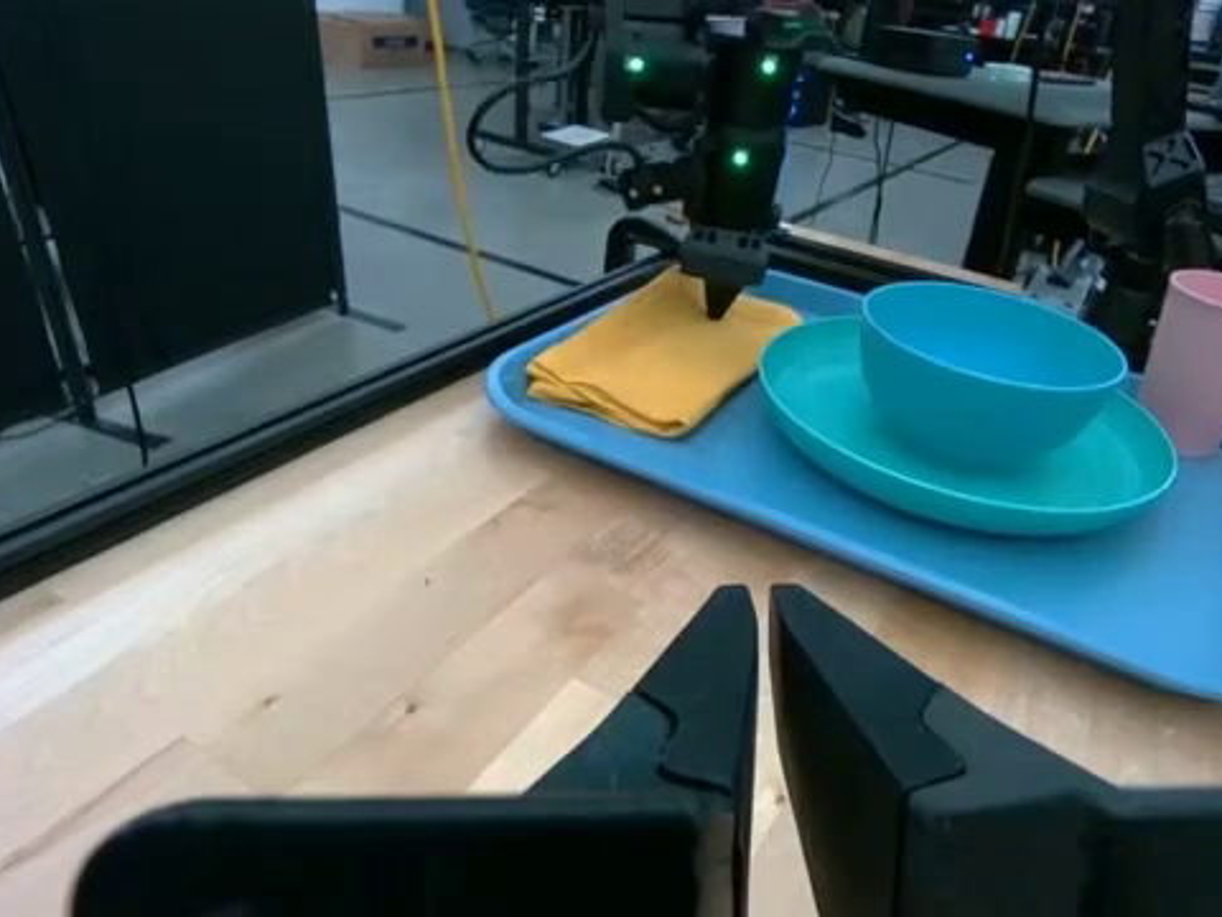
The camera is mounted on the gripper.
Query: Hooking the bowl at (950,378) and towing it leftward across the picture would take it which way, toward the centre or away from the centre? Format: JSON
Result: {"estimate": "toward the centre"}
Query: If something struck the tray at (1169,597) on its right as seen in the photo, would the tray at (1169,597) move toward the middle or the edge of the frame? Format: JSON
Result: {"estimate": "the middle"}
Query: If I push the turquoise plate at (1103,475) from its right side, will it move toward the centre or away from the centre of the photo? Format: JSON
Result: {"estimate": "toward the centre"}
